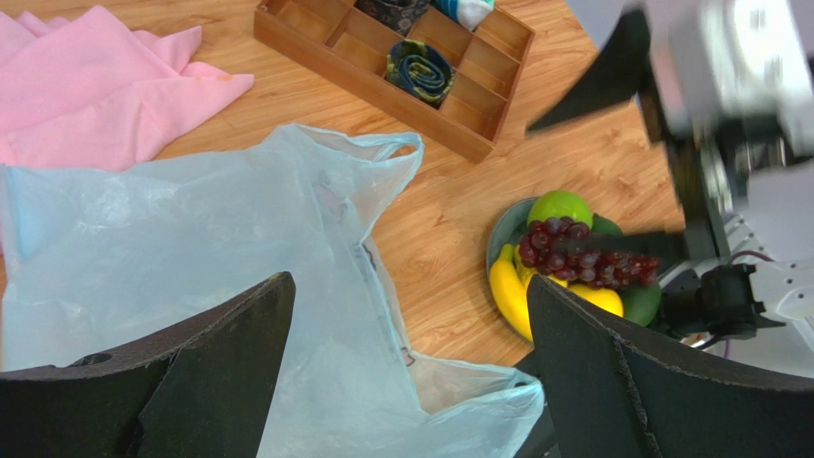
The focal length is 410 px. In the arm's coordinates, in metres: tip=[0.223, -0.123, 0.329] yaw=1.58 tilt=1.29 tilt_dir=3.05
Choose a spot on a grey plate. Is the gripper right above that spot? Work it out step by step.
Grey plate: at (497, 236)
Where the gripper would land: (315, 361)
Gap right in the picture ≈ 0.217 m
Gap up in the picture ≈ 0.166 m
Picture right, in the arm's axes = (cos(yaw), sin(yaw)) = (cos(1.58), sin(1.58)) = (-0.009, 1.000)
Picture up, in the arm's axes = (-sin(yaw), cos(yaw)) = (-1.000, -0.009)
Move = gap right * picture right + gap up * picture up = 0.217 * (-0.009, 1.000) + 0.166 * (-1.000, -0.009) = (-0.168, 0.216) m
Goal = tip + move = (0.223, -0.123) + (-0.168, 0.216) = (0.055, 0.093) m
Distance to move = sqrt((-0.168)^2 + 0.216^2) = 0.274 m
Lined up (within 0.02 m)? 0.274 >= 0.02, so no
